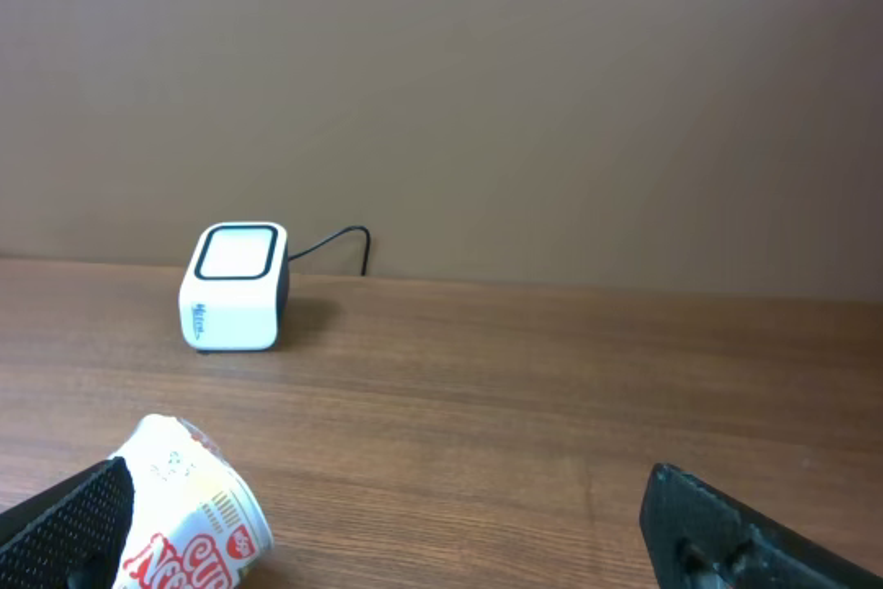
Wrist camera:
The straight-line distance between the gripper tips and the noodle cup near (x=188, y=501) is 16.8 centimeters.
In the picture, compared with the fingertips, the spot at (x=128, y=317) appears higher.
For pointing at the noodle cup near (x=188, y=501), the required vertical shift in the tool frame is down.
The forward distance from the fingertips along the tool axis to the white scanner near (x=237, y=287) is 36.5 centimeters.
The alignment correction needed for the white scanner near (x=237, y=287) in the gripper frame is 13.7 centimeters left and 12.3 centimeters down.
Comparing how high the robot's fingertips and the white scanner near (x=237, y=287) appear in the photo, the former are lower.
